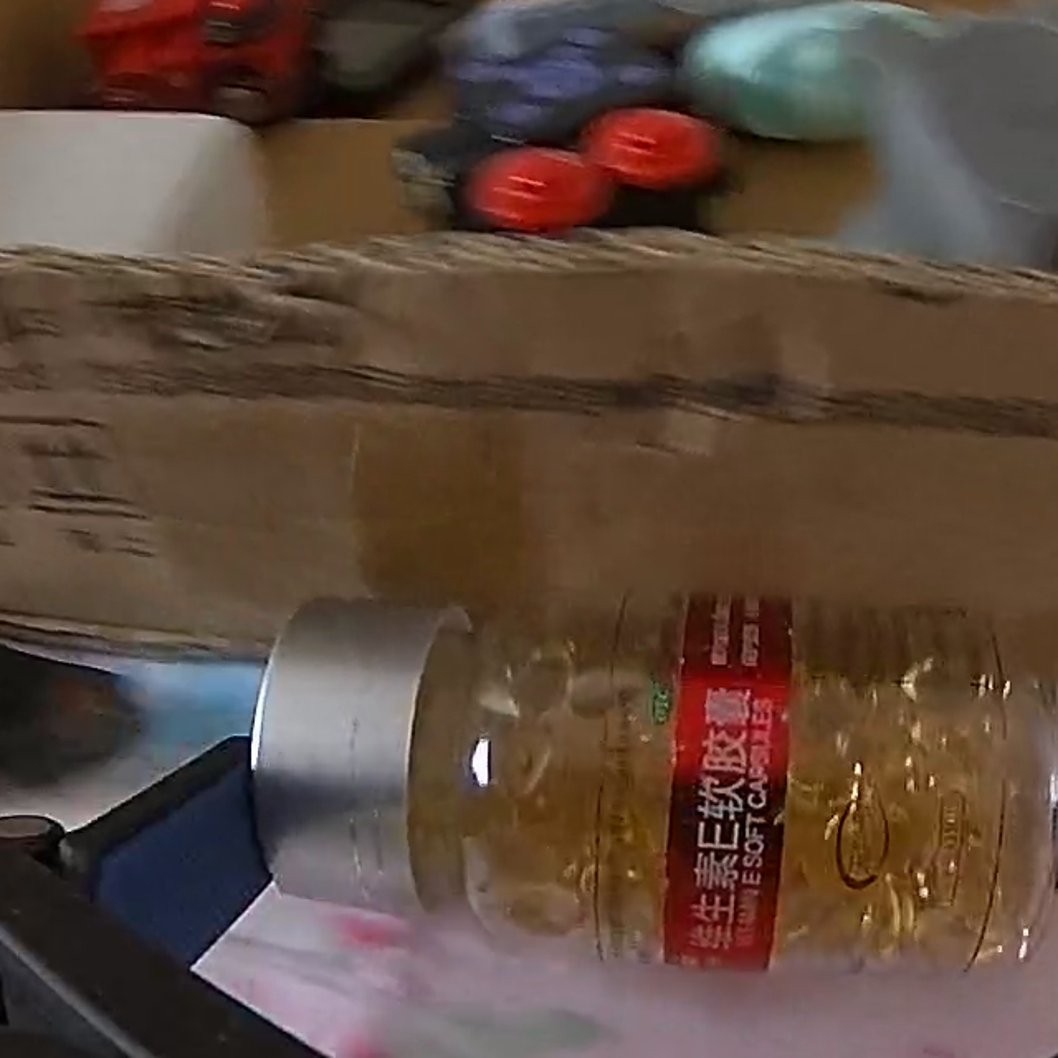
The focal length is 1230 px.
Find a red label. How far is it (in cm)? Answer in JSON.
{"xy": [728, 723], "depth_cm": 13.0}
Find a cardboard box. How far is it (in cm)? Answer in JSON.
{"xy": [93, 447], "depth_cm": 14.7}
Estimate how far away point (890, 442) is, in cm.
13.6
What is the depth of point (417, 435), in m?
0.141
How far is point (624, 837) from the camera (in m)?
0.128
